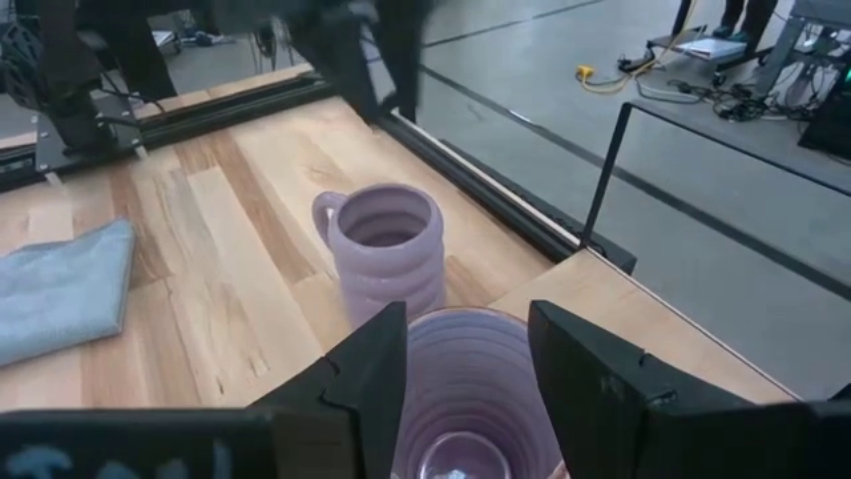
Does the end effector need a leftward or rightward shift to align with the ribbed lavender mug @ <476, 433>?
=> right
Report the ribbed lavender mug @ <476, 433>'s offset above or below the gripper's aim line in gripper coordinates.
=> 5.1 in down
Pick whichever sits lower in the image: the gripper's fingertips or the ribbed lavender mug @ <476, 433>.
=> the ribbed lavender mug @ <476, 433>
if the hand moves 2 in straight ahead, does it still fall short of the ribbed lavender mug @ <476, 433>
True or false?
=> true
